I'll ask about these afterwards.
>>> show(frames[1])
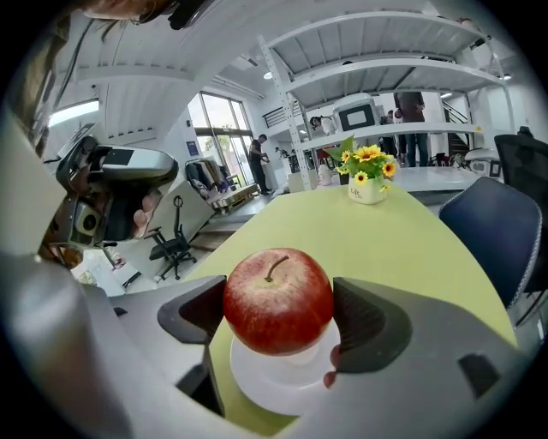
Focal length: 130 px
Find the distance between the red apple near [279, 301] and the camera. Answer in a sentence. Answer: Along the camera's viewing axis, the red apple near [279, 301] is 0.06 metres out.
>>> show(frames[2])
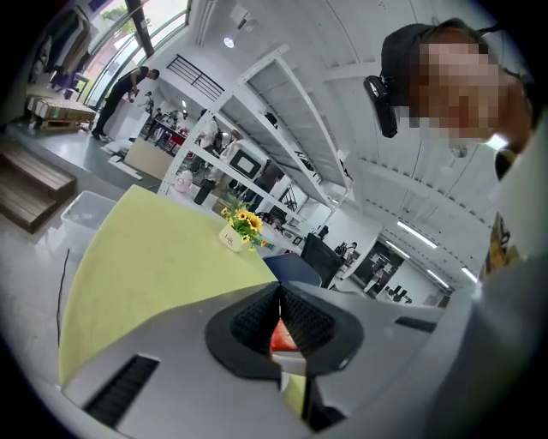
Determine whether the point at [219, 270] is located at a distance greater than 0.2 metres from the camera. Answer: Yes
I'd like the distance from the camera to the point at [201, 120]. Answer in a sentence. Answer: Along the camera's viewing axis, the point at [201, 120] is 0.56 metres out.
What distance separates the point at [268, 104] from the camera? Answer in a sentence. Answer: From where the picture was taken, the point at [268, 104] is about 1.15 metres away.
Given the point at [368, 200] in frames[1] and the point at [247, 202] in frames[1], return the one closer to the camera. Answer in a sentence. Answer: Depth-wise, of the point at [368, 200] in frames[1] and the point at [247, 202] in frames[1], the nearer is the point at [368, 200] in frames[1].
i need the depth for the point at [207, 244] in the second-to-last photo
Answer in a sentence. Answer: The range from the camera to the point at [207, 244] in the second-to-last photo is 2.22 metres.
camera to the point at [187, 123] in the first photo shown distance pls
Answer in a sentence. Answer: In camera coordinates, the point at [187, 123] in the first photo shown has a depth of 3.10 metres.
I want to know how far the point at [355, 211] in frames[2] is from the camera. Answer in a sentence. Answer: The z-distance from the camera to the point at [355, 211] in frames[2] is 4.70 metres.
